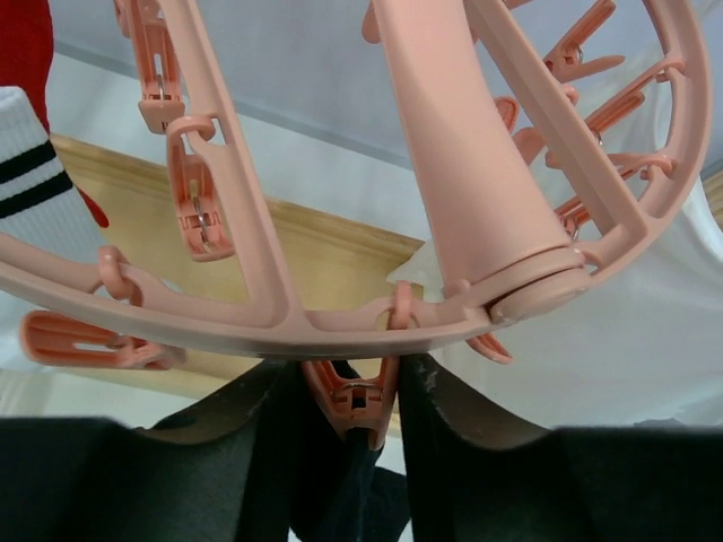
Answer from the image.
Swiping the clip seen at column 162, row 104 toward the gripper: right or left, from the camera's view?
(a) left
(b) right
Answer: (b)
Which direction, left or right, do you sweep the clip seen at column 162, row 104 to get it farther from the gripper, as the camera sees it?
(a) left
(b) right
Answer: (a)
